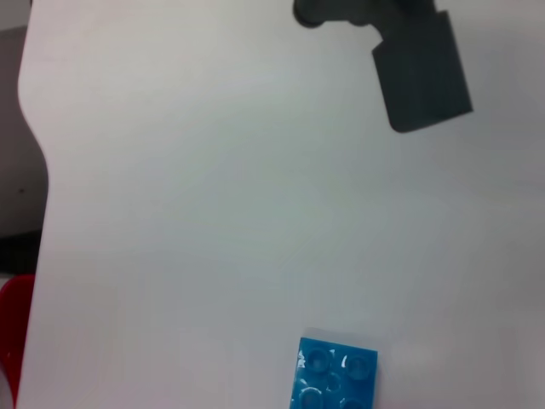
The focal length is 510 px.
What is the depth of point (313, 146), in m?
0.243
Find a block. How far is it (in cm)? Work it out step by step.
Location: (334, 378)
Edges: (294, 372), (376, 380)
Size in the image = sqrt((376 - 294)**2 + (380 - 372)**2) = 82 px
Physical size ~ 3.2 cm
Distance from the camera = focal length * physical size / size in the image = 510 * 3.2 / 82 = 19.9 cm
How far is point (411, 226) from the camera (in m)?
0.227
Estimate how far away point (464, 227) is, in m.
0.226
